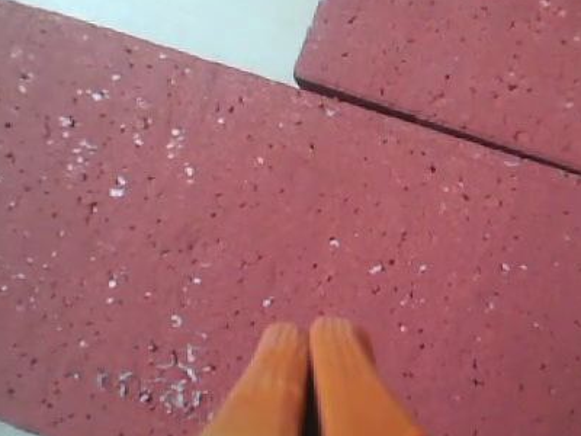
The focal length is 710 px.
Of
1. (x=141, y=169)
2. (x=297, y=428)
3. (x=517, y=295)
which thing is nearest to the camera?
(x=297, y=428)

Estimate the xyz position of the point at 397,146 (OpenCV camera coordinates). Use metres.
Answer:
(0.030, -0.020, 0.202)

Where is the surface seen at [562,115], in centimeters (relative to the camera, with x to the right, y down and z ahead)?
(7.5, -2.8, 19.6)

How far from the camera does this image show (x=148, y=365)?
206 millimetres

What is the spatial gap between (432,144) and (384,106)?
18 mm

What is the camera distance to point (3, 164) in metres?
0.220

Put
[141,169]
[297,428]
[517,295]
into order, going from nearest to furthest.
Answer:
[297,428], [517,295], [141,169]

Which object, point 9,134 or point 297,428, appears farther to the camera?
point 9,134

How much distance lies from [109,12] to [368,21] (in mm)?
115

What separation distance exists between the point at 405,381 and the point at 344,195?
0.175 feet

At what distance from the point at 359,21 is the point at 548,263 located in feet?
0.286

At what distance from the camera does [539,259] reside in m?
0.192

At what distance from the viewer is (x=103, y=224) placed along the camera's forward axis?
8.37 inches

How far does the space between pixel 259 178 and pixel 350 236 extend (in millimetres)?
31

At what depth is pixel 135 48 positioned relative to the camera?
0.714 ft

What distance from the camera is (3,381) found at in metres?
0.212

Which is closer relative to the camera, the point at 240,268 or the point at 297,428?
the point at 297,428

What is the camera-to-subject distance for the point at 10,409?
210mm

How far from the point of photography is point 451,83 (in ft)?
0.662

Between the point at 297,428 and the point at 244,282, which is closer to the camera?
the point at 297,428

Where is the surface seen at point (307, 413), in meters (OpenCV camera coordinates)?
(0.002, 0.026, 0.097)

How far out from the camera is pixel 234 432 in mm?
83
